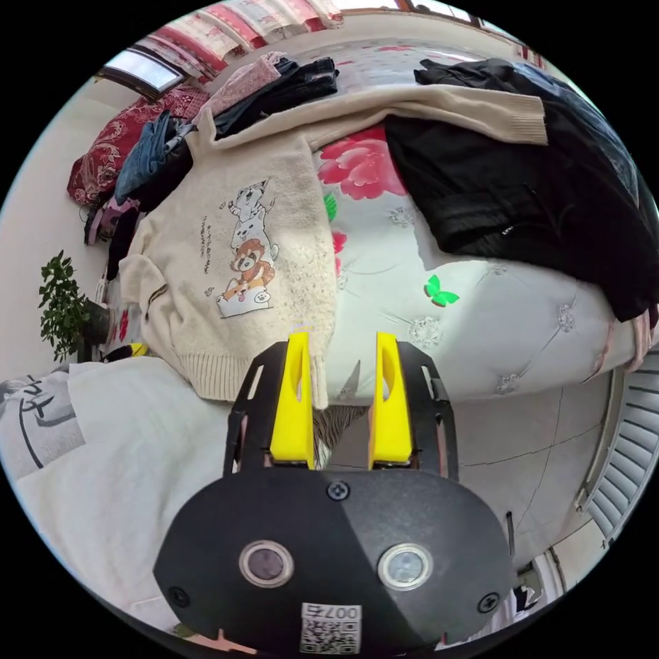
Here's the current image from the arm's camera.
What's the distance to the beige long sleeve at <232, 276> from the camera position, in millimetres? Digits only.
275
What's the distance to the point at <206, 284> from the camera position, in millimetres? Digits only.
292
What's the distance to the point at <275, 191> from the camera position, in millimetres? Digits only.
272
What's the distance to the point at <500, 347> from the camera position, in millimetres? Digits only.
167
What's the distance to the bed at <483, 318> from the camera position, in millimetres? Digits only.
176
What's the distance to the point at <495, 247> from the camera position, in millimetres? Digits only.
174
